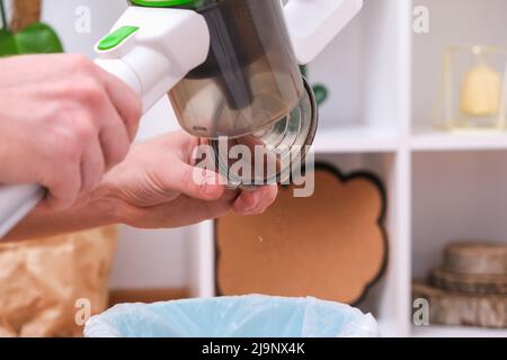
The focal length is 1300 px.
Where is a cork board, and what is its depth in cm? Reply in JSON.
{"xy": [308, 241], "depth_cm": 184.7}
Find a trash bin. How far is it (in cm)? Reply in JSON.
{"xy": [233, 320], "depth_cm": 118.5}
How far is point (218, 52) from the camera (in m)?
1.05
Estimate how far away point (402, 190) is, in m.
1.81
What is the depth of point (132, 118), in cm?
94.3
